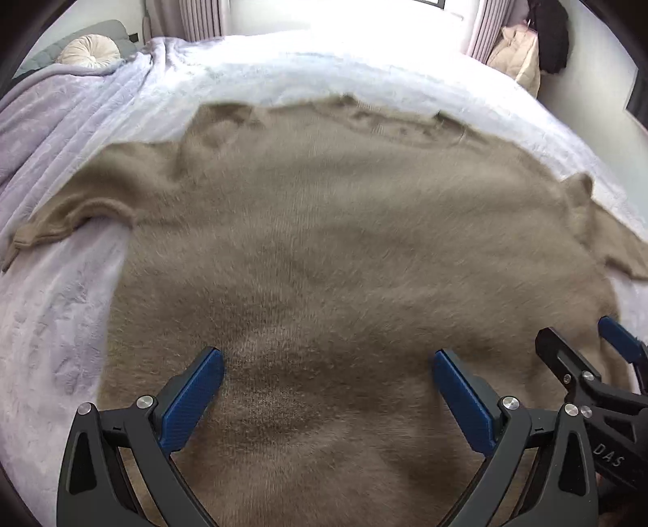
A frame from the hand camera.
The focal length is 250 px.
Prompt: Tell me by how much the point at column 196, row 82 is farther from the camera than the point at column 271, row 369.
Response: Roughly 9.9 inches.

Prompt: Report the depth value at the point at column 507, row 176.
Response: Roughly 7.2 inches.

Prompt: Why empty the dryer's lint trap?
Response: Clearing the lint keeps air flowing, so clothes dry faster and the risk of fire is lower.

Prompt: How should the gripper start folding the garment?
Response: Pinch the end of a sleeve gently, lift it slightly, and fold it in across the body without tugging the knit.

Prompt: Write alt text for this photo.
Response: A fuzzy brown sweater lies spread out on a pale bed, with black and blue gripper jaws in the foreground.

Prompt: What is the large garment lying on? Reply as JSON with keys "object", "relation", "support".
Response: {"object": "sweater", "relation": "on", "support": "bed"}

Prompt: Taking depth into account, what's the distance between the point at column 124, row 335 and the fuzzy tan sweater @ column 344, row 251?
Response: Roughly 5.4 inches.

